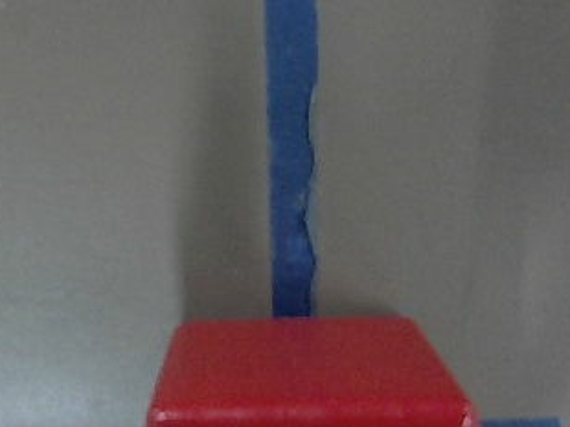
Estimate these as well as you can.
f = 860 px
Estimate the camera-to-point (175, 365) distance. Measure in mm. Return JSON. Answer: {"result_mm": 147}
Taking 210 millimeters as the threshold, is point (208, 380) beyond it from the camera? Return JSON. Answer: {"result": false}
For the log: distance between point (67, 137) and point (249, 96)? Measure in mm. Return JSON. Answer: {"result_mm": 37}
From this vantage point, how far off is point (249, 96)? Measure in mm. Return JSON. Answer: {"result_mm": 167}
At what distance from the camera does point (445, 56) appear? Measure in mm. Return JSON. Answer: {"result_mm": 167}
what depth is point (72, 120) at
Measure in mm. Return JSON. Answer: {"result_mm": 167}
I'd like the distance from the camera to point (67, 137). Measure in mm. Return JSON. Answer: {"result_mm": 168}
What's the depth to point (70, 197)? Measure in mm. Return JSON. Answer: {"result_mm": 170}
